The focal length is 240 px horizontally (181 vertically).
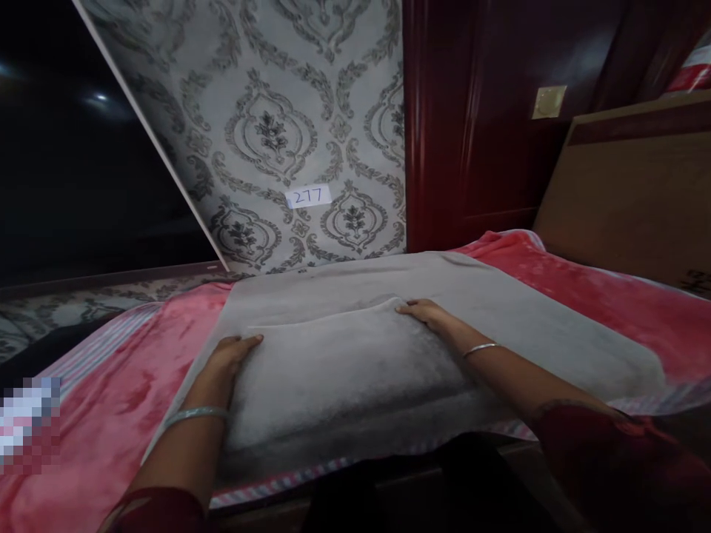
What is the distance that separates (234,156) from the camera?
59.1 cm

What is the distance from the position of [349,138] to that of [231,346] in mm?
693

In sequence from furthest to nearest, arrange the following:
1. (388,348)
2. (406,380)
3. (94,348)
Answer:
(94,348) → (388,348) → (406,380)

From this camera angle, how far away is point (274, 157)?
2.023ft

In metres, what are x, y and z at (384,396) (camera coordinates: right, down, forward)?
(0.041, 0.248, 0.348)

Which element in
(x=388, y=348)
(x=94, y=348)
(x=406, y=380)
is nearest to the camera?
(x=406, y=380)

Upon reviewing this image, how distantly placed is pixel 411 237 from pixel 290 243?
414 millimetres

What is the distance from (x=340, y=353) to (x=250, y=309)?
0.996 ft

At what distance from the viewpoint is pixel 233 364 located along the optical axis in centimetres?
37.9

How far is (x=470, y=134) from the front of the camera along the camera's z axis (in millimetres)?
675

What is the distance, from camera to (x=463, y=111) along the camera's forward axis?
25.25 inches

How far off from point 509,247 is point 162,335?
108.3cm

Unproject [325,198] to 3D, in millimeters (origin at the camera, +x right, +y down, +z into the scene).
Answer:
(-90, -267, 708)

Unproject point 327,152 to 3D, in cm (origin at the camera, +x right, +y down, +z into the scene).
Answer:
(-7.7, -40.1, 63.5)

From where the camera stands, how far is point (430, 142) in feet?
2.17

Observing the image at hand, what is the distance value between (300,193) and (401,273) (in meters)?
0.43

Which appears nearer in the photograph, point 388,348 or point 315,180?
point 388,348

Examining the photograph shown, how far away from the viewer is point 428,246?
0.86 metres

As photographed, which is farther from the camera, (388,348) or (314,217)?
(314,217)

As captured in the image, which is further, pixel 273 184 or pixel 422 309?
pixel 273 184

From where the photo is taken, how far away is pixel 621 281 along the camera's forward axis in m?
0.64

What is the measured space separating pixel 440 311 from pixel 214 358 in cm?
39.0

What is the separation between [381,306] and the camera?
54.3 cm
